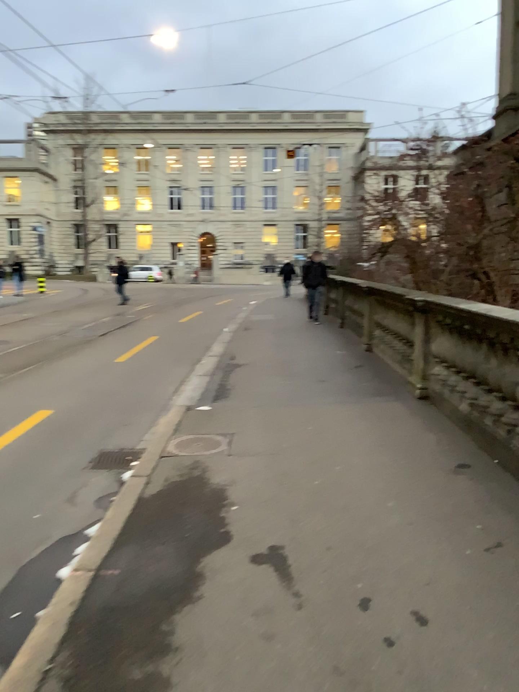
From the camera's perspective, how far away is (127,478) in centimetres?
408

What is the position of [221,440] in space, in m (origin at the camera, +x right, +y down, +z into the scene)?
(-0.31, 0.85, 4.75)

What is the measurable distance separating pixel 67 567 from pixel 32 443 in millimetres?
2206

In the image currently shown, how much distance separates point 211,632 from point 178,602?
264mm

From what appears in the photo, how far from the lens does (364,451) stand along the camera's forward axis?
441 centimetres

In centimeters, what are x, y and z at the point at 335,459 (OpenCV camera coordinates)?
(57, 90, 426)

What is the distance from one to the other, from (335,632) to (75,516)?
1.95m

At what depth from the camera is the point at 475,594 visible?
2527 millimetres

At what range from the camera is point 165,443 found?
4.78 m

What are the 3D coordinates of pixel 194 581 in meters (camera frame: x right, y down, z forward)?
(-0.30, 1.15, 2.71)

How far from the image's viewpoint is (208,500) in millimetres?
3615

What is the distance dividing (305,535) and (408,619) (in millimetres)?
845

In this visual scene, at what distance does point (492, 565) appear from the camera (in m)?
2.76

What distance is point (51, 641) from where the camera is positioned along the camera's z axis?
7.62 ft

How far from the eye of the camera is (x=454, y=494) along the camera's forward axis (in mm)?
3580

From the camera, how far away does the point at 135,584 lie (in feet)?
8.87
